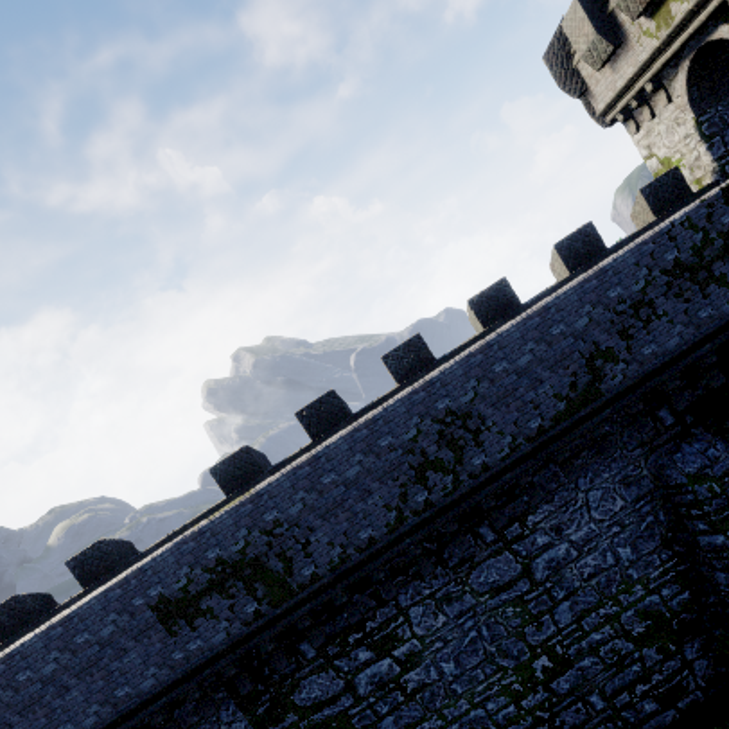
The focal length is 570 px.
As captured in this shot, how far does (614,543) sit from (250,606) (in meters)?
8.54

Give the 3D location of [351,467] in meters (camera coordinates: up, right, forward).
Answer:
(-2.33, -0.25, 12.55)

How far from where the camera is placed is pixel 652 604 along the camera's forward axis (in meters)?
12.8

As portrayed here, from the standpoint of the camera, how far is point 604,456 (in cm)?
1276

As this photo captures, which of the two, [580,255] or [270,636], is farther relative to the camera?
[580,255]

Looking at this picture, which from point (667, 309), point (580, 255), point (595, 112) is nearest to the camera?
point (667, 309)

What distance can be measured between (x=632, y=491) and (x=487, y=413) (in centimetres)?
407

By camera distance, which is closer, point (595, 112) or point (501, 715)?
point (501, 715)

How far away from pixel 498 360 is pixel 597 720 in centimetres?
911

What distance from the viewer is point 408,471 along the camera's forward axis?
12.5 meters

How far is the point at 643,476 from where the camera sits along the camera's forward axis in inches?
507

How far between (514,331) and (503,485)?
345 cm

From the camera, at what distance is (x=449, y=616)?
12.9 meters

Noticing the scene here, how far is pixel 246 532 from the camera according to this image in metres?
12.6

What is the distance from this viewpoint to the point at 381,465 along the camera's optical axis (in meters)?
12.5

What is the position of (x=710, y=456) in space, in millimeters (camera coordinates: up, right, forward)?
(-2091, 7737, 12107)

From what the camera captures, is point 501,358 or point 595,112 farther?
point 595,112

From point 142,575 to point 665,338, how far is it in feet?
41.6

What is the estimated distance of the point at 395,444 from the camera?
1253cm

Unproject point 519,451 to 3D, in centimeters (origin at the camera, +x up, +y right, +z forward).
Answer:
(-198, 349, 1242)

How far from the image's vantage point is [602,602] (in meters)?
12.8

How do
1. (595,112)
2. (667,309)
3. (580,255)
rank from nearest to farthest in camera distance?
(667,309) → (580,255) → (595,112)

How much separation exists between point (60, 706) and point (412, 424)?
998cm
